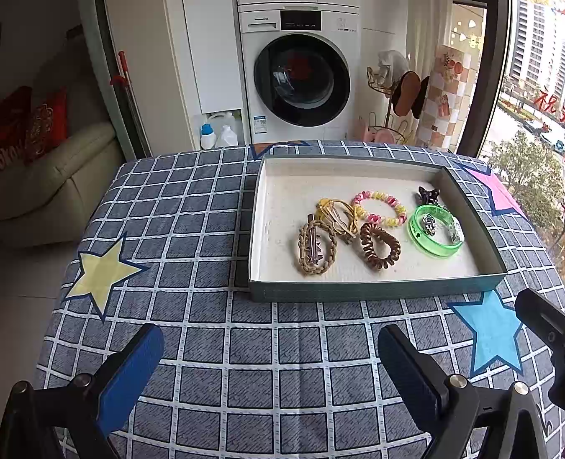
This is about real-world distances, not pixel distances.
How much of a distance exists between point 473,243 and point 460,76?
0.887 metres

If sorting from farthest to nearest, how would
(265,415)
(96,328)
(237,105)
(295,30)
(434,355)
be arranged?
(237,105) > (295,30) > (96,328) > (434,355) > (265,415)

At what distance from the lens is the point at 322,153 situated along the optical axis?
0.419 meters

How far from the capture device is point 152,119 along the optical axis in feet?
3.183

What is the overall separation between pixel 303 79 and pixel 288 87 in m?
0.093

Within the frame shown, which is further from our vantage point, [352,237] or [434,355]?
[352,237]

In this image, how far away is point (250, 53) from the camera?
1.076 metres

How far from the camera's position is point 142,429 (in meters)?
0.146

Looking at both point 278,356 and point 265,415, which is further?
point 278,356

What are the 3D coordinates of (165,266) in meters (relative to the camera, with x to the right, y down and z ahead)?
(-0.134, 0.041, 0.271)

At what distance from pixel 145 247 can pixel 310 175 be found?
0.823ft

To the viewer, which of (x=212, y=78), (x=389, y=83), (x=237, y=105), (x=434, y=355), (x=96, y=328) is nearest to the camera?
(x=434, y=355)

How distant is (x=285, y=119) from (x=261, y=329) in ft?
4.134

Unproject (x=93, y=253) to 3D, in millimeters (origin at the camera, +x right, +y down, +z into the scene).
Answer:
(-258, 27, 285)

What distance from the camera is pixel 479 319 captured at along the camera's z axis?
0.210 m

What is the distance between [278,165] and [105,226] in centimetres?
27.5

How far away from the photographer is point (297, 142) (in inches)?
17.66

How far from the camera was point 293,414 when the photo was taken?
16.5 centimetres

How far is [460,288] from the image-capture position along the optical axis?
0.224 meters

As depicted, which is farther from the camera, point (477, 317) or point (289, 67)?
point (289, 67)

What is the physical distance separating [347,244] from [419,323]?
117 millimetres

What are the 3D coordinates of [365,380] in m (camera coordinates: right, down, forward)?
(0.072, 0.125, 0.183)

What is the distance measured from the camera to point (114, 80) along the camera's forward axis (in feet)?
2.519
